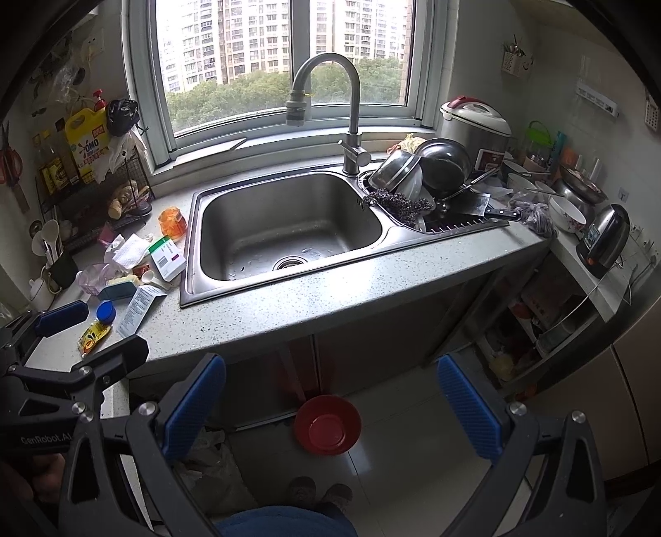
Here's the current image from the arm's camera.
1. what is distance between the spot at pixel (403,82) and the spot at pixel (241,143)
I need it in mm.
707 mm.
2. what is distance between the spot at pixel (172,261) and the spot at pixel (250,86)
I need it in mm.
639 mm.
3. what is distance between the spot at pixel (381,372) and the spot at pixel (299,146)
I need it in mm.
822 mm.
4. Which has the larger depth value, the spot at pixel (172,261) or the spot at pixel (381,372)?
The spot at pixel (381,372).
